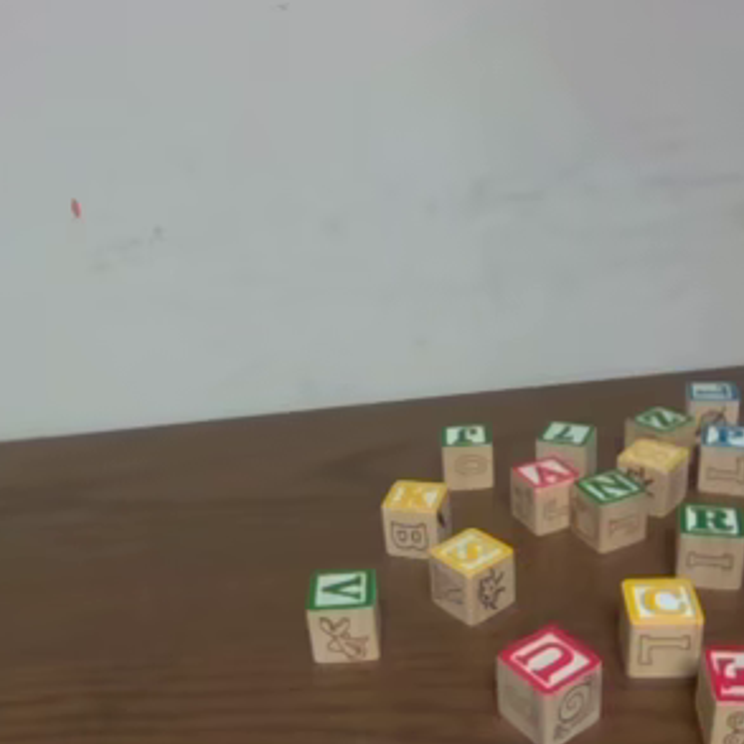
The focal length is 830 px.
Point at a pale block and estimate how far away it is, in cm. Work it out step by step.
Position in the image: (549, 669)
Edge pixels: (504, 715), (599, 655)
Size in the image = √((599 − 504)² + (715 − 655)²) = 112 px
Real size ≈ 4.4 cm
Depth = focal length × real size ÷ size in the image = 830 × 4.4 ÷ 112 = 32.6 cm
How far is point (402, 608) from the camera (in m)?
0.407
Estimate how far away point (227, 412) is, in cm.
63.5
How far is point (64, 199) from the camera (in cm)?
56.1
